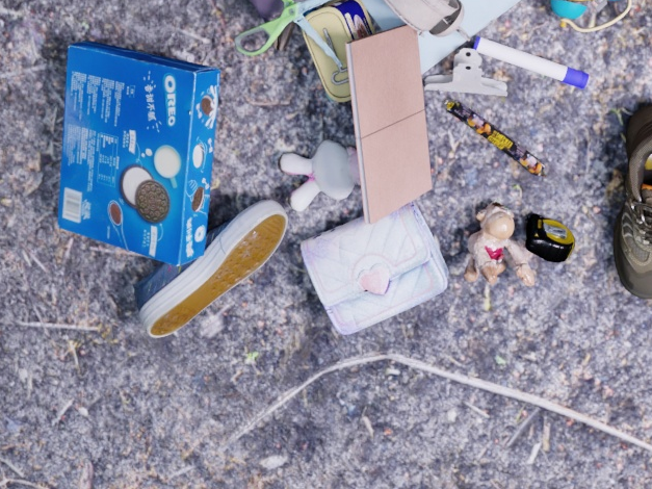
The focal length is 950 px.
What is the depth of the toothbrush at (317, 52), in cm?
116.9
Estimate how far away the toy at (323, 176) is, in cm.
118.4
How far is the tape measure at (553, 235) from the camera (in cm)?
116.4
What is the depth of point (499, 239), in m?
1.135
